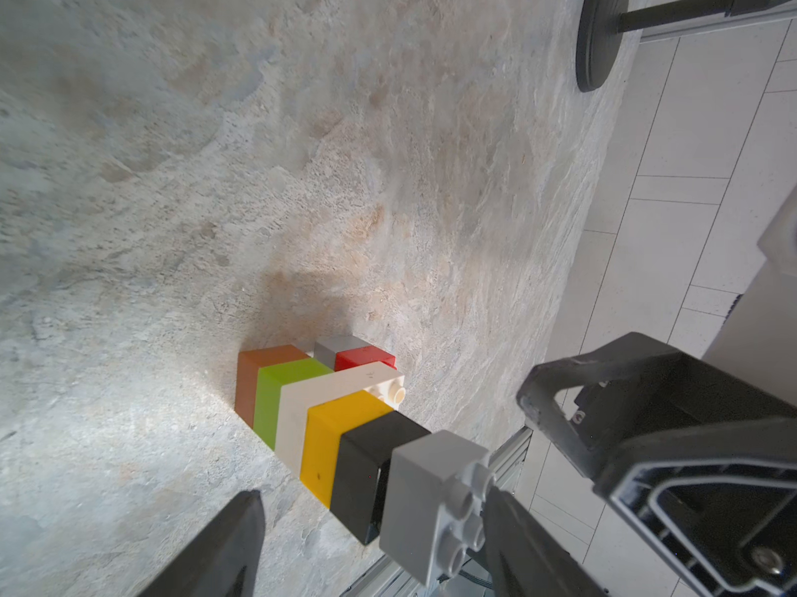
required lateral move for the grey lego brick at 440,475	right
